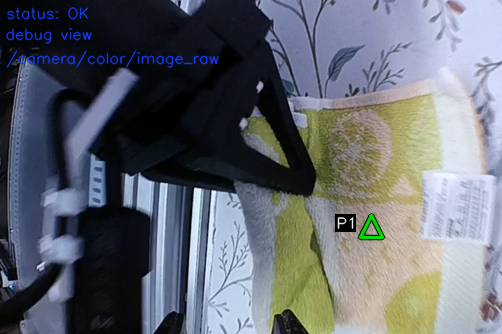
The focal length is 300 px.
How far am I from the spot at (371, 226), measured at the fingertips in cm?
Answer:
~9.0 cm.
